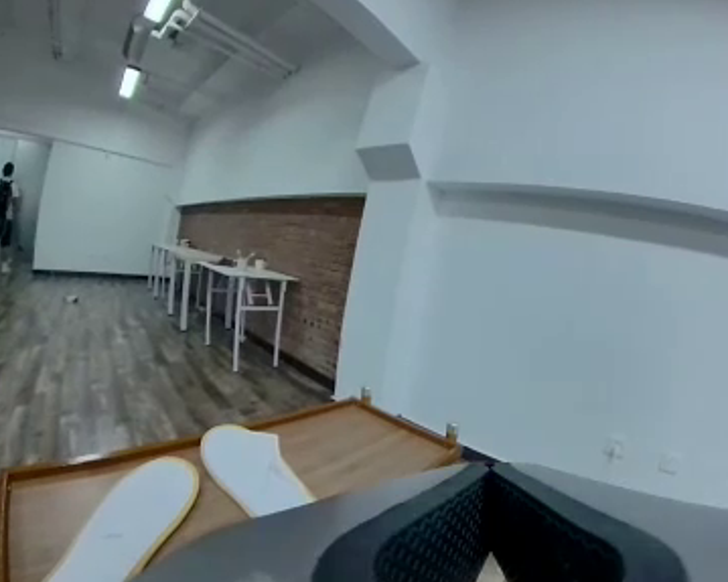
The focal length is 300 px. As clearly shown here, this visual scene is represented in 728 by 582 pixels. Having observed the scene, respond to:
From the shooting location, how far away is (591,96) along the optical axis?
1.02m

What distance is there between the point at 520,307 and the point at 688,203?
882mm

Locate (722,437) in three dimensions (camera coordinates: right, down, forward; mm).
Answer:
(1402, 613, 599)

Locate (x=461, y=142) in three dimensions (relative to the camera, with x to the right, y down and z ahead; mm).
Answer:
(458, -785, 1486)

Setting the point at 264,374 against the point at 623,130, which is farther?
the point at 264,374

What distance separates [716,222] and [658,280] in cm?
38.5

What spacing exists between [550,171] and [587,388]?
101.1 cm

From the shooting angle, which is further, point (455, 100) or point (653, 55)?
point (455, 100)

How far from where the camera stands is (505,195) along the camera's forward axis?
1433mm

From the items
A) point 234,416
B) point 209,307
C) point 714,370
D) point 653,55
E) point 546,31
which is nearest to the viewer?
point 714,370

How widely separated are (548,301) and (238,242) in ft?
11.01

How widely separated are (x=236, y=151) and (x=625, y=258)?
4078mm

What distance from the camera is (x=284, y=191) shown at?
2748 mm

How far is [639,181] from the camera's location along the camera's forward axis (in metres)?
0.86

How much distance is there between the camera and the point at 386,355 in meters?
1.68

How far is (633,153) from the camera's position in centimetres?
88.1

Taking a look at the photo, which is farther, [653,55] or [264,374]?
[264,374]

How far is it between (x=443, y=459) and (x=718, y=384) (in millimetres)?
1270

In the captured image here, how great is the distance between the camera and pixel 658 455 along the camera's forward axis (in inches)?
31.36

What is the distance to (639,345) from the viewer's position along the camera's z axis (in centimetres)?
92.1

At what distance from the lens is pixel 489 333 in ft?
4.74

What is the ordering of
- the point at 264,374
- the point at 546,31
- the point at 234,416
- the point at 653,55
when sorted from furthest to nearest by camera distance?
1. the point at 264,374
2. the point at 234,416
3. the point at 546,31
4. the point at 653,55

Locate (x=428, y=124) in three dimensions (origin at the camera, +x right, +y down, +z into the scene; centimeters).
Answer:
(29.3, -89.4, 154.5)
